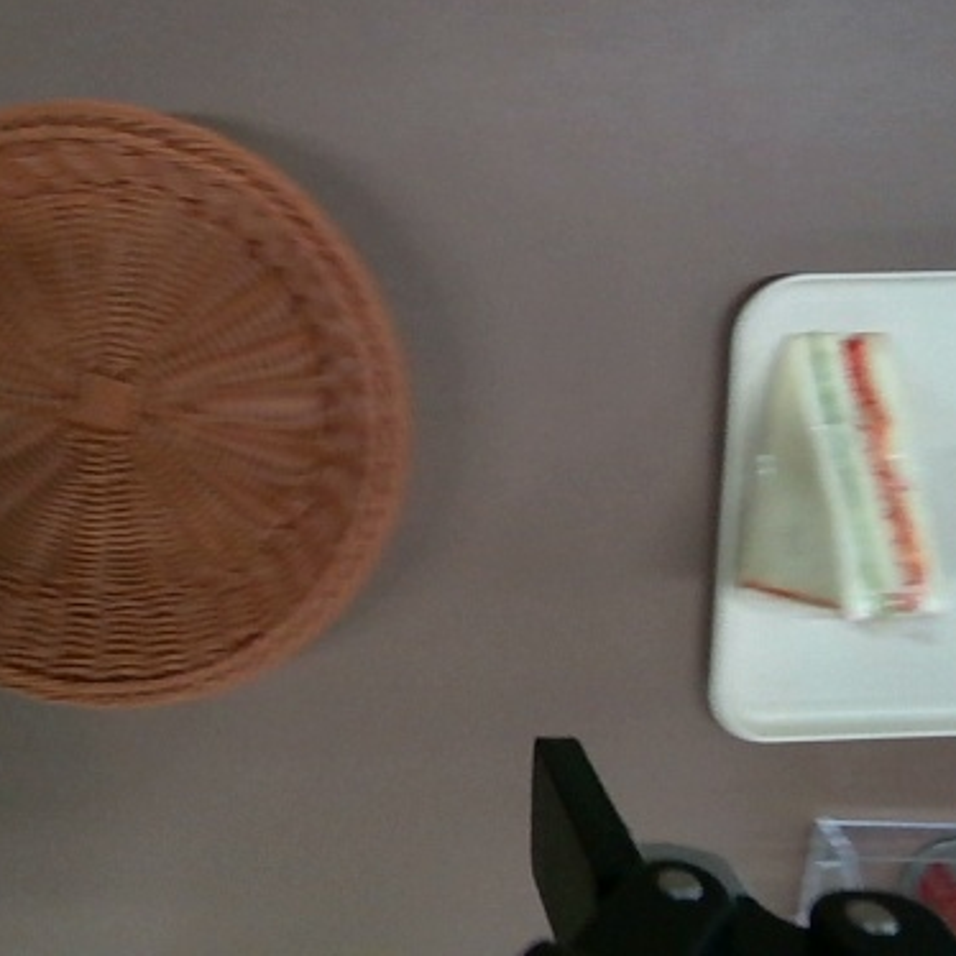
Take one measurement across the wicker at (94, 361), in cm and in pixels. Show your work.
Physical span ~ 29.0 cm
Opposite edges: (94, 103), (94, 704)
Span in the image = 704 - 103 = 601 px
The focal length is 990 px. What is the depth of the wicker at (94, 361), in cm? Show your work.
Distance = focal length * physical span / span in the image = 990 * 29.0 / 601 = 47.8 cm
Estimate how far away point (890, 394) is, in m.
0.501
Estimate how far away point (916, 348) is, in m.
0.513
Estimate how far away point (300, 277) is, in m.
0.475
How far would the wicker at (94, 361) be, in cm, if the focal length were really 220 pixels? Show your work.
Distance = focal length * physical span / span in the image = 220 * 29.0 / 601 = 10.6 cm
